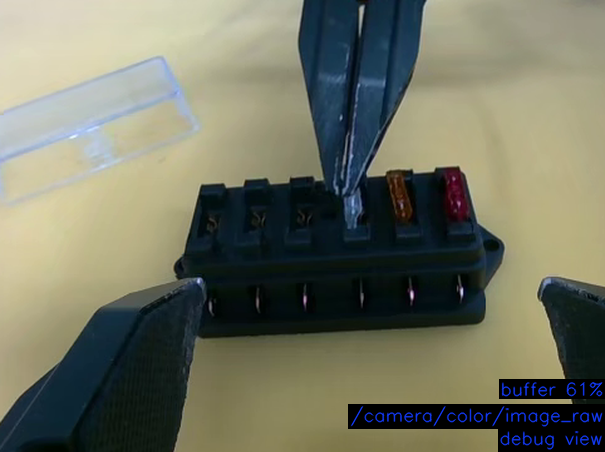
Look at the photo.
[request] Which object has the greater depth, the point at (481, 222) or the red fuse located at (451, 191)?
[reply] Looks like the point at (481, 222).
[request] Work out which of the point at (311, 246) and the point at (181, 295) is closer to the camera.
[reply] The point at (181, 295) is closest.
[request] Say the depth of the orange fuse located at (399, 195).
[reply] It's 5.2 inches away.
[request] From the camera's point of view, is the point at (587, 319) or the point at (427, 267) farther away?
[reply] My answer is the point at (427, 267).
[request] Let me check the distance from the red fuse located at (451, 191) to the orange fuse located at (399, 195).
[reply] 0.7 inches
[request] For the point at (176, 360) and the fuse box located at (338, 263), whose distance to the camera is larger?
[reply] The farther one is the fuse box located at (338, 263).
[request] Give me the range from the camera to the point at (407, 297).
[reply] The depth is 5.7 inches.
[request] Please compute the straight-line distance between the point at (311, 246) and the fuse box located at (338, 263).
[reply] About 0.4 inches, straight-line.
